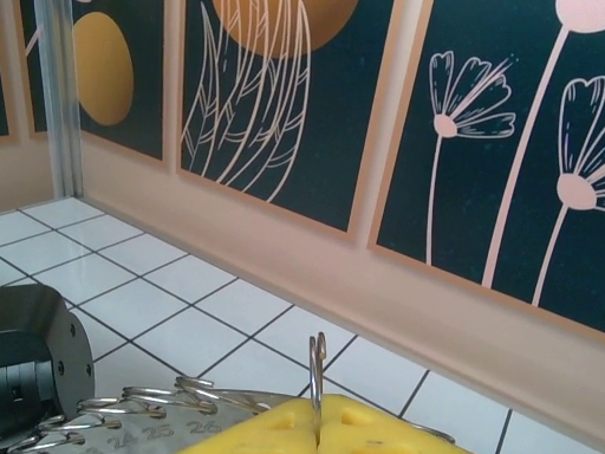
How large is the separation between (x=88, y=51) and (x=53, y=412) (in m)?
0.759

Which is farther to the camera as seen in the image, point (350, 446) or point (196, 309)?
point (196, 309)

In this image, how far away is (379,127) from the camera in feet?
1.836

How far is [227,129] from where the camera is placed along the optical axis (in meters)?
0.688

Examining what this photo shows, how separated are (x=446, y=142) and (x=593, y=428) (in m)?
0.364

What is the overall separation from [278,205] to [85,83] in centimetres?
43.9

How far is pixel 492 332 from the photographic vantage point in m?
0.551

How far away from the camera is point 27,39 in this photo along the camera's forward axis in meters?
0.787

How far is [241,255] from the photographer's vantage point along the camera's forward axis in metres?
0.740

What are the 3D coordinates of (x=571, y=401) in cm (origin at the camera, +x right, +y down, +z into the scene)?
(31.0, 20.1, 52.0)

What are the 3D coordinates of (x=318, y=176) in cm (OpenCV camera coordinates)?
(2.1, -6.6, 62.4)

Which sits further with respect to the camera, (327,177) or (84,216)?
(84,216)

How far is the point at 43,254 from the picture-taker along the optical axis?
2.216 feet

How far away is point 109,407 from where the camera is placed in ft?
0.332

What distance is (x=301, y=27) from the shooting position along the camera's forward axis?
58.0 centimetres

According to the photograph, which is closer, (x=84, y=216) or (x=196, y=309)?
(x=196, y=309)

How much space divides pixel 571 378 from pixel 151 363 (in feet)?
1.551
